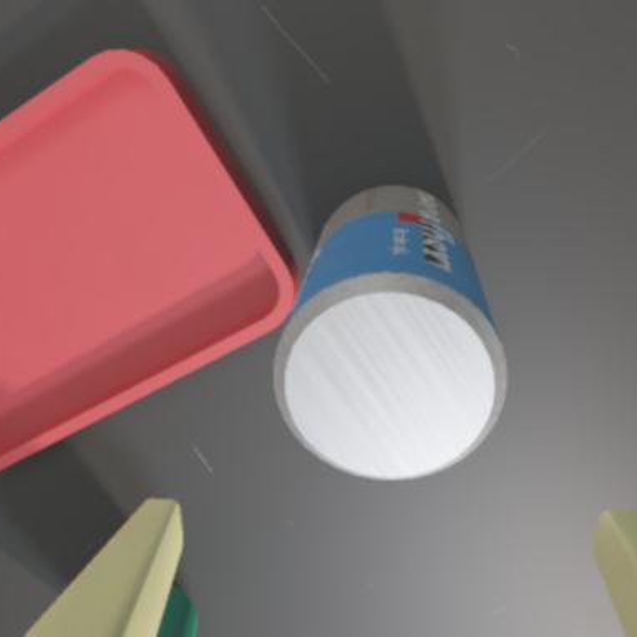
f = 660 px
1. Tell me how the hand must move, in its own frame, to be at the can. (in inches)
right 0.1in, up 0.9in, forward 1.8in
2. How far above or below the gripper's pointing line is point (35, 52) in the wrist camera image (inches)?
up 3.5in
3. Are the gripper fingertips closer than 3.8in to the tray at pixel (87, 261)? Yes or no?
no
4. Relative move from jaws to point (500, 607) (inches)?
right 3.0in, down 7.9in, forward 6.2in
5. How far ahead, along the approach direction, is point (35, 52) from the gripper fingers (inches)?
around 7.0in
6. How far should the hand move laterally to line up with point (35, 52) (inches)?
left 5.5in
